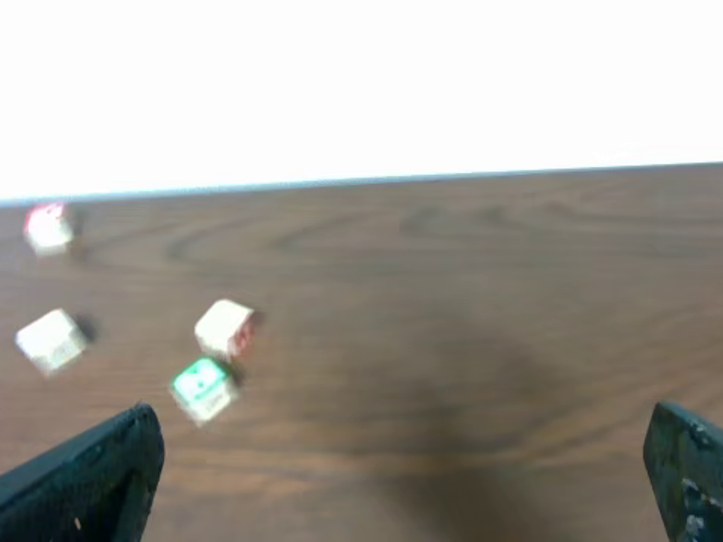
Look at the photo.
1. How far does the camera sit from the spot at column 311, row 315?
44.1cm.
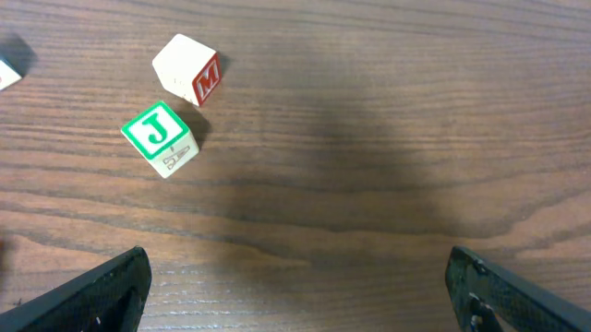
2. How far does the camera sit from the spot at column 30, row 108?
20.2cm.
